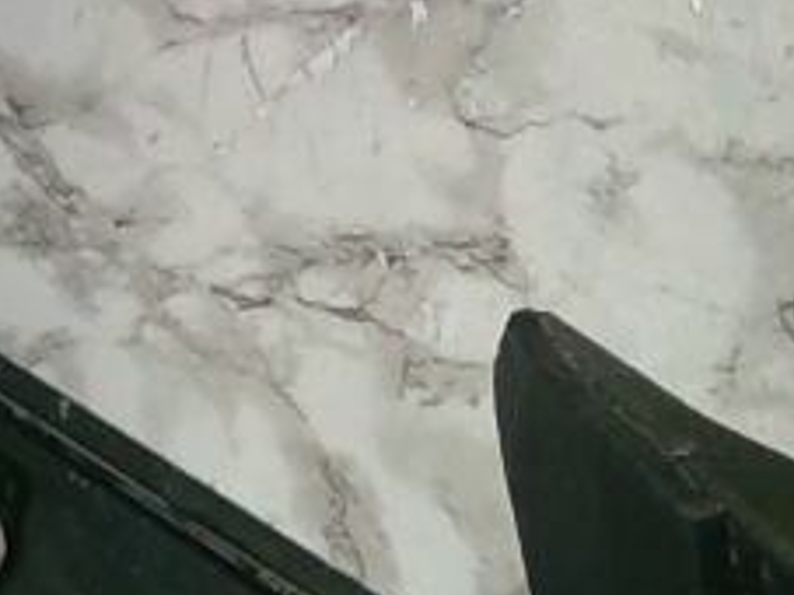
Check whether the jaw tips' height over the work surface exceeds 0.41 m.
No
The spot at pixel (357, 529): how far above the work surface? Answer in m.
0.000 m
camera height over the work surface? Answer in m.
0.331 m
